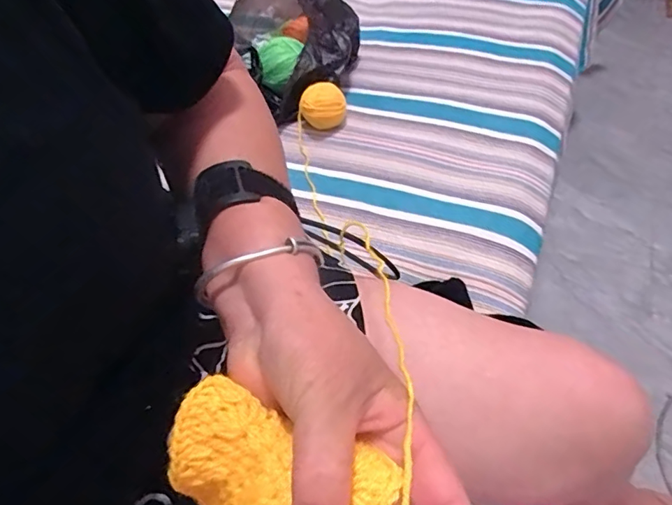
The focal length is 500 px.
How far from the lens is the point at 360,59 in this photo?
0.77m

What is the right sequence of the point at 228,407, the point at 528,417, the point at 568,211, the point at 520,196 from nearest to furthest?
the point at 228,407 < the point at 528,417 < the point at 520,196 < the point at 568,211

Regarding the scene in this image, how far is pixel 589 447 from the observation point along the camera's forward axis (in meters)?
0.34

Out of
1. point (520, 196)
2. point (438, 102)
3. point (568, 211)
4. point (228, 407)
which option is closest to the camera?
point (228, 407)

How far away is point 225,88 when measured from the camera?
324 millimetres

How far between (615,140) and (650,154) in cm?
9.3

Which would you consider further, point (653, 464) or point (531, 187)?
point (653, 464)

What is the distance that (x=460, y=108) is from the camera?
0.67 metres

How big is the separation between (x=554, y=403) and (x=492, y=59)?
0.57 metres

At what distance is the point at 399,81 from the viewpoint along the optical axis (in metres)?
0.73

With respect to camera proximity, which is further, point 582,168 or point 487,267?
point 582,168

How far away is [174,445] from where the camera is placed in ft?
0.69

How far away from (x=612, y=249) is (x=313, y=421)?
1.18 metres

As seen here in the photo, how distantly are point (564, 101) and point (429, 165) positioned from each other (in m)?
0.24

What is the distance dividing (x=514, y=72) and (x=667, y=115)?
99.9cm

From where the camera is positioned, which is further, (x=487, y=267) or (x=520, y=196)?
(x=520, y=196)

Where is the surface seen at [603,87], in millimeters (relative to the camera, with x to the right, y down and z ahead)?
(821, -505, 1522)

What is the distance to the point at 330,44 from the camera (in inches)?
27.02

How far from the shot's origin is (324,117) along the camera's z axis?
0.64 meters

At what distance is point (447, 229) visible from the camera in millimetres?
550

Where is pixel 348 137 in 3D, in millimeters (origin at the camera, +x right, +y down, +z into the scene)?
(17, -152, 656)

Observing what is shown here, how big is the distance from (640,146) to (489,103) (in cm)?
90.2

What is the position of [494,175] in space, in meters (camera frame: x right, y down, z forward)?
(0.190, -0.092, 0.593)
